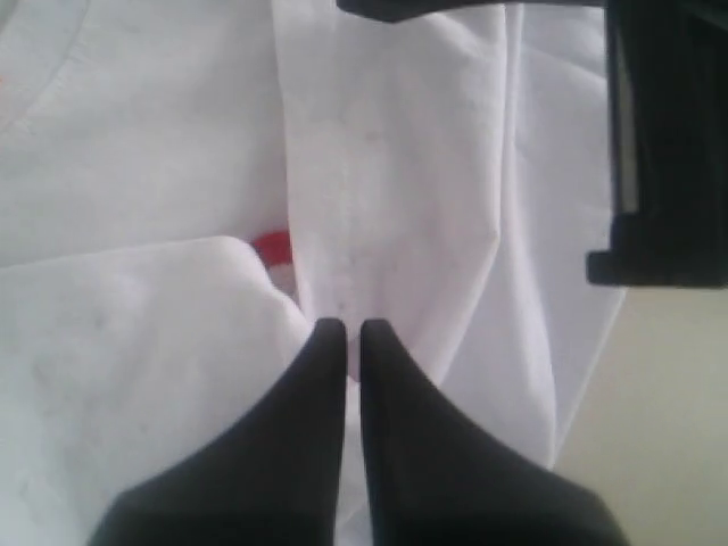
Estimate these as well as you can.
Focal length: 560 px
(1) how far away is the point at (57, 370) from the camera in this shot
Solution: It's about 0.170 metres away.
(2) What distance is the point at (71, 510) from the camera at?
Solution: Maybe 0.173 metres.
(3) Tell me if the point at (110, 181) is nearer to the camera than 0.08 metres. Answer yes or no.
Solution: No
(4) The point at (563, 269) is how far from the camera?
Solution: I'd estimate 0.238 metres.
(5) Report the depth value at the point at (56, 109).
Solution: The depth is 0.168 metres.
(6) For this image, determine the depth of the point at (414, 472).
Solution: It's 0.070 metres away.
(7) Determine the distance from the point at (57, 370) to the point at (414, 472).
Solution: Around 0.141 metres.
